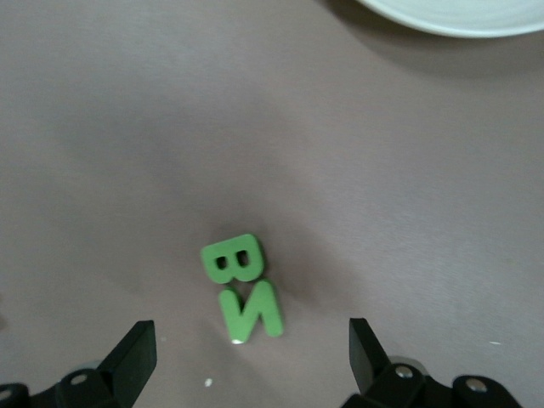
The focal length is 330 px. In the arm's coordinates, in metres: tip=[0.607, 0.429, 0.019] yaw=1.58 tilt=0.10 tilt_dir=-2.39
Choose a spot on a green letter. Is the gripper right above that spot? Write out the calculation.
Green letter: pixel (261, 303)
Going straight down, the gripper lands at: (255, 314)
Error right in the picture ~ 0.003 m
Error up in the picture ~ 0.006 m
Picture right, in the arm's axes = (cos(yaw), sin(yaw)) = (cos(1.58), sin(1.58)) = (-0.009, 1.000)
Picture up, in the arm's axes = (-sin(yaw), cos(yaw)) = (-1.000, -0.009)
Move = error right * picture right + error up * picture up = 0.003 * (-0.009, 1.000) + 0.006 * (-1.000, -0.009) = (-0.006, 0.003) m
New position = tip + move = (0.607, 0.429) + (-0.006, 0.003) = (0.601, 0.432) m
Distance to move = sqrt((-0.006)**2 + 0.003**2) = 0.007 m
Lined up (within 0.02 m)? 0.007 < 0.02, so yes
